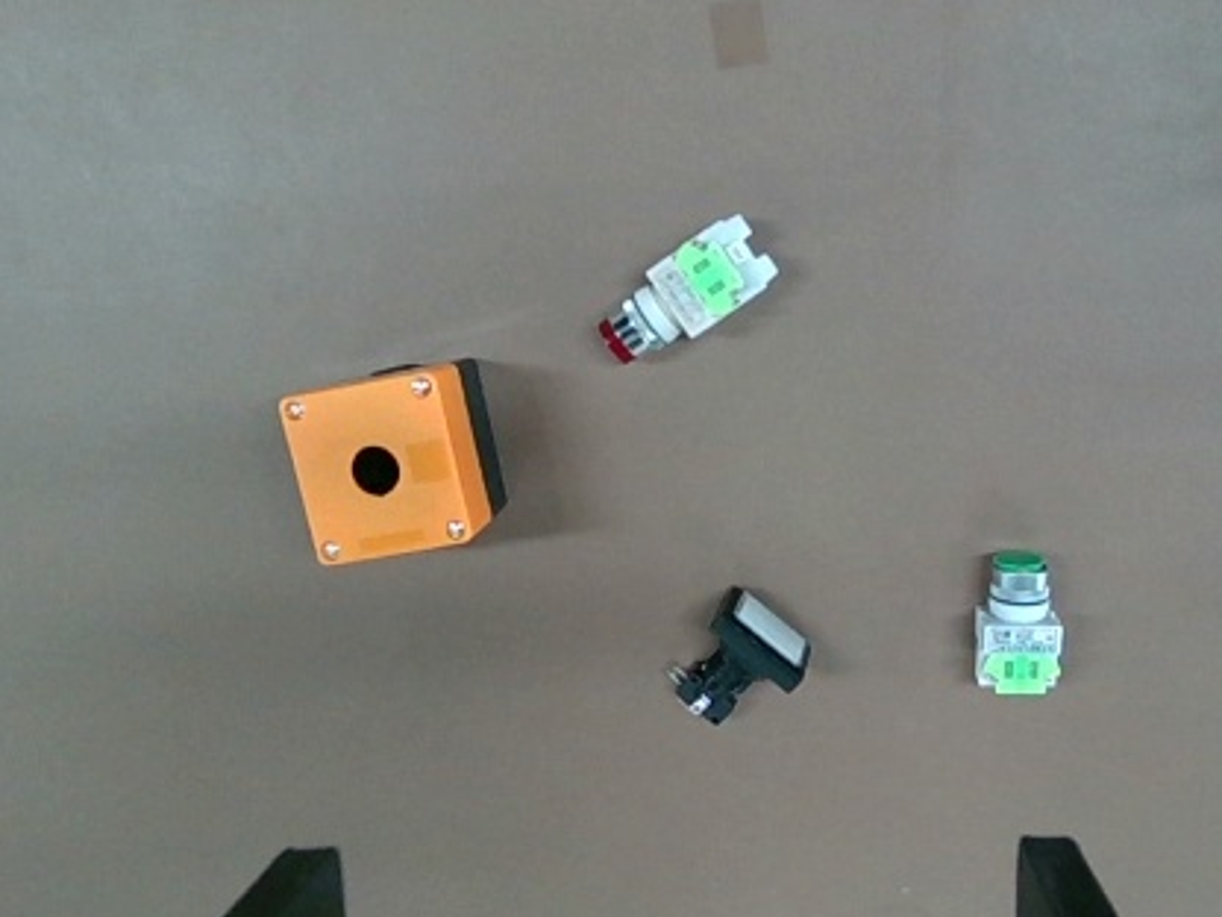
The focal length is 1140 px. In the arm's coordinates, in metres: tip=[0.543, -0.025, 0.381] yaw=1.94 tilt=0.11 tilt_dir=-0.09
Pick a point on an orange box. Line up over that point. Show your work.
Orange box: at (389, 451)
Going straight down, the gripper lands at: (780, 412)
Error right in the image ~ -0.167 m
Error up in the image ~ -0.004 m
Image right, in the arm's axes = (cos(yaw), sin(yaw)) = (cos(1.94), sin(1.94)) = (-0.361, 0.933)
Image up, in the arm's axes = (-sin(yaw), cos(yaw)) = (-0.933, -0.361)
Move = error right * image right + error up * image up = -0.167 * (-0.361, 0.933) + (-0.004) * (-0.933, -0.361) = (0.064, -0.154) m
Target = tip + move = (0.543, -0.025) + (0.064, -0.154) = (0.607, -0.179) m
Length of the move = sqrt(0.064**2 + (-0.154)**2) = 0.167 m
Lined up before moving (within 0.02 m)? 0.167 >= 0.02, so no
